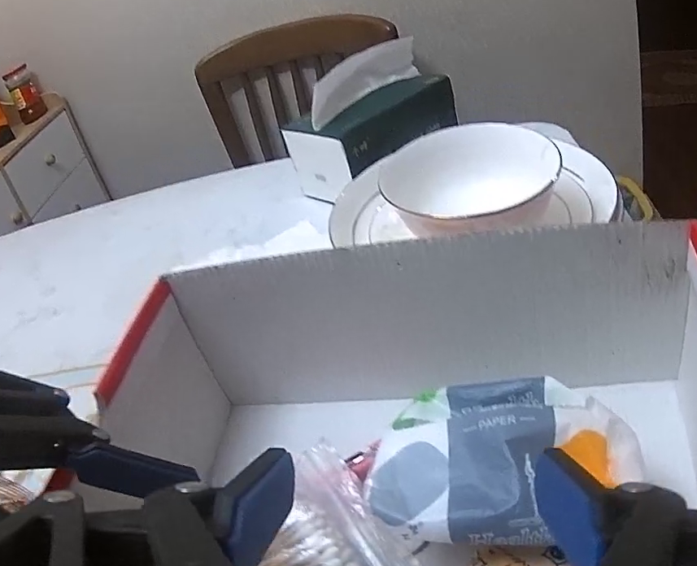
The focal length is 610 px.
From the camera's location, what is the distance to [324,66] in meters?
1.206

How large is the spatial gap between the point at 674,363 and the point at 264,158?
1.160 m

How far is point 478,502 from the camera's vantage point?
0.693ft

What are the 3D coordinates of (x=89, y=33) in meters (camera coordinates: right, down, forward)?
(-0.593, -0.561, 1.199)

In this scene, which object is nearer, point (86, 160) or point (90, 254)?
point (90, 254)

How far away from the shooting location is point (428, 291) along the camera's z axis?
298 millimetres

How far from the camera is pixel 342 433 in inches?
13.41

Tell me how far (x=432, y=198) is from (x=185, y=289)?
17.4cm

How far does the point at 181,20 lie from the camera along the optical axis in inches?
46.40

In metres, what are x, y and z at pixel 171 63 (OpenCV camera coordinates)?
(-0.398, -0.483, 1.241)

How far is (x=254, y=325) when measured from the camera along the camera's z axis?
33.4cm

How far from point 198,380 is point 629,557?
12.12 inches

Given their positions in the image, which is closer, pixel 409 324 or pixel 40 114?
pixel 409 324

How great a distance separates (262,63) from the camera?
119.5 centimetres

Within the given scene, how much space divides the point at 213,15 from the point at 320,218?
84.7cm

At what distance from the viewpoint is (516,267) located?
278 mm

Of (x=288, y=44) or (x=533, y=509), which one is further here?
(x=288, y=44)

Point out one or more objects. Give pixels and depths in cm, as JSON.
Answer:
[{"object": "tissue box", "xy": [374, 122], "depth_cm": 51.1}, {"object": "tissue pack", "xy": [488, 463], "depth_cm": 22.0}]
